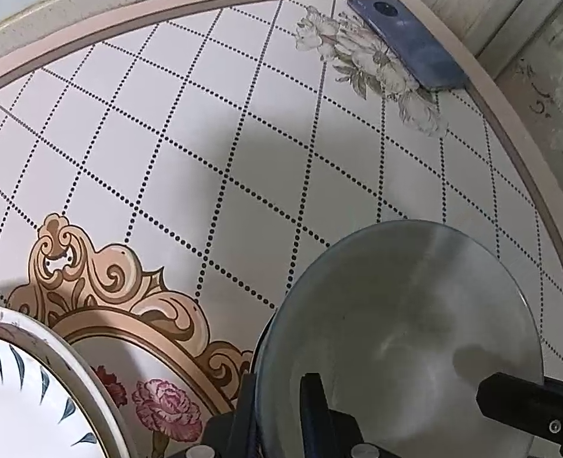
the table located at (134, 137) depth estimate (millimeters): 263
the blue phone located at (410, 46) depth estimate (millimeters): 343
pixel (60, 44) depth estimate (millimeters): 298
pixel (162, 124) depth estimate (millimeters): 270
